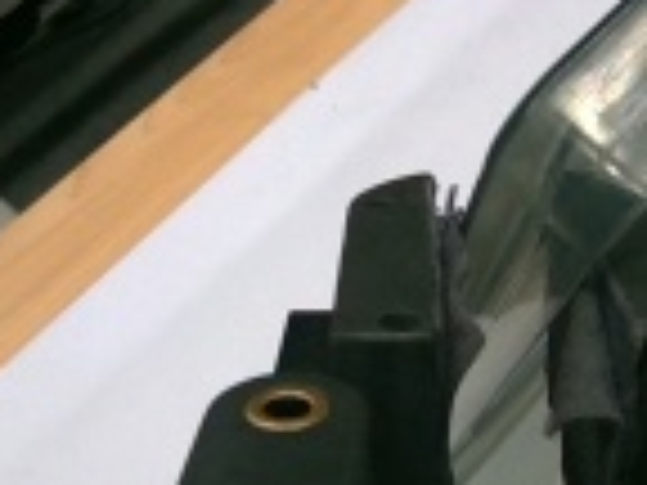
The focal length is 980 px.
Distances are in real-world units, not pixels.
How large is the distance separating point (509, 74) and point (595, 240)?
250mm

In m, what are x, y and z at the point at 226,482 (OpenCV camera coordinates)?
(-0.007, 0.017, 0.068)

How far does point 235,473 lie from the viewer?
0.069m

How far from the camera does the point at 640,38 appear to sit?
0.332ft

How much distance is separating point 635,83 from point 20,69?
82.43 inches

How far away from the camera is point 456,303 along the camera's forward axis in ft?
0.316

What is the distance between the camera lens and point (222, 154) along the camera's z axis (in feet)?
1.319

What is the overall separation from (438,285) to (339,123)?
265mm

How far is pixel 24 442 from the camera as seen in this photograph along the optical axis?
300 mm

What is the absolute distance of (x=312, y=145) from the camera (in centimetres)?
34.8

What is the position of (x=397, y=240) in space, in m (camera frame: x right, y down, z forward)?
(0.008, 0.000, 0.097)

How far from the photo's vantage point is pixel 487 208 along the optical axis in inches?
3.83

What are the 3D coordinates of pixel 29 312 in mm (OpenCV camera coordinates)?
(-108, 27, 377)

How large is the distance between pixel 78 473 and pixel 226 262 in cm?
8.1

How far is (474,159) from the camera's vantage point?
31.1 centimetres

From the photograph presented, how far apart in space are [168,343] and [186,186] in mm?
105

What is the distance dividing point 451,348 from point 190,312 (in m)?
0.224

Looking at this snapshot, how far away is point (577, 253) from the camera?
95mm
